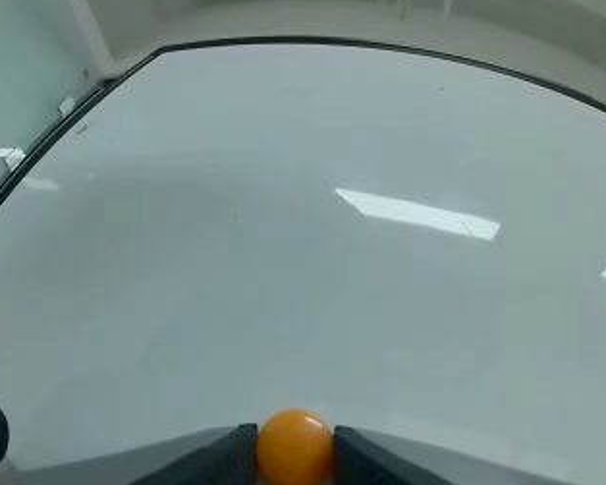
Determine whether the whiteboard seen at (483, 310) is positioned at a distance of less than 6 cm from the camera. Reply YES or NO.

NO

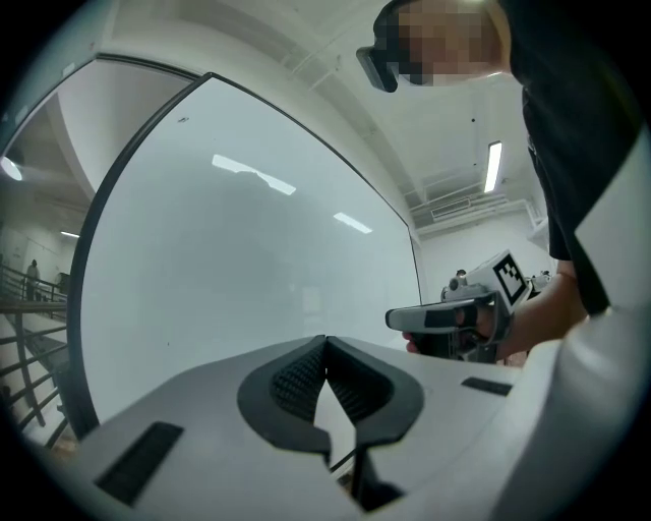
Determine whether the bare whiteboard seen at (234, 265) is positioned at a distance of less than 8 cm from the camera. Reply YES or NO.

NO

